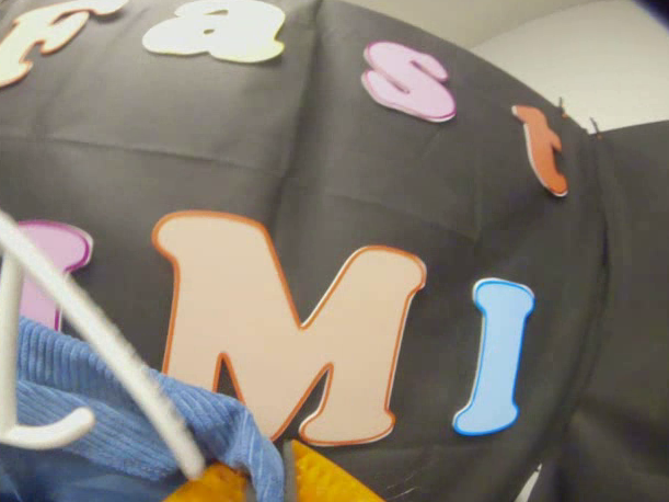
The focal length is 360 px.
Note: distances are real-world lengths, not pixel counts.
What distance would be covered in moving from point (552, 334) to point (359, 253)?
1.506 feet

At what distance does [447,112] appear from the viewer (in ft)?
1.978

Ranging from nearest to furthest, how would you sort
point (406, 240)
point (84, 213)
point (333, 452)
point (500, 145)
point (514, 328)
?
point (84, 213) → point (333, 452) → point (406, 240) → point (514, 328) → point (500, 145)

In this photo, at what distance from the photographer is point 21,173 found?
294 millimetres

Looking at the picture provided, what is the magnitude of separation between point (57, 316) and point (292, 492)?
1.124 feet

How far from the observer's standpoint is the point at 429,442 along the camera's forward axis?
424 millimetres

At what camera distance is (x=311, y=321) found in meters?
0.381

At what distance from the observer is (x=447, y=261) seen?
0.495 m

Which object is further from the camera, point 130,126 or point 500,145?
point 500,145

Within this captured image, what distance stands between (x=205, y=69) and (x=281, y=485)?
55.1cm

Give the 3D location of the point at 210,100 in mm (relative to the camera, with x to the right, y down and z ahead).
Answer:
(-154, -240, 418)

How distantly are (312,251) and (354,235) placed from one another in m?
0.063

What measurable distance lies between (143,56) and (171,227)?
347mm

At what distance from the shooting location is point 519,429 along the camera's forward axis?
19.89 inches

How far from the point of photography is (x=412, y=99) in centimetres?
57.9

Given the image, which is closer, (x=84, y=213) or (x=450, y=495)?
(x=84, y=213)

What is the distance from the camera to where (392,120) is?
536 millimetres

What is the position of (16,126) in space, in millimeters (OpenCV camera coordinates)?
(-409, -222, 302)

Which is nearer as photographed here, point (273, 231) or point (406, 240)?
point (273, 231)

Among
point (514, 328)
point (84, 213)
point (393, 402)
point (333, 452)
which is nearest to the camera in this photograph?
point (84, 213)

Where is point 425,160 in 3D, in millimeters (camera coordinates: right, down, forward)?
(148, -165, 534)

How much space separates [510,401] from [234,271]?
20.10 inches

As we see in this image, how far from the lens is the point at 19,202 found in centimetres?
28.5
